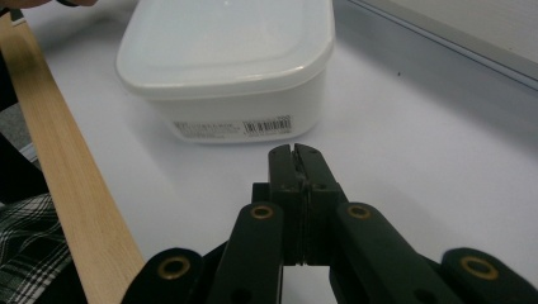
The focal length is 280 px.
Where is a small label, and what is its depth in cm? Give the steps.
Position in the image: (268, 127)
Opposite edges: (181, 131), (291, 125)
Size in pixels = sqrt((291 - 181)^2 + (131 - 125)^2) = 110 px
Real size ≈ 6.9 cm
Depth = focal length * real size / size in pixels = 280 * 6.9 / 110 = 17.6 cm
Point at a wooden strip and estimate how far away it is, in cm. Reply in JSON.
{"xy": [109, 262], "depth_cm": 17.7}
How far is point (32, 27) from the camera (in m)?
0.295
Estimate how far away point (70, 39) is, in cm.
27.3
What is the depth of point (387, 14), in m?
0.212
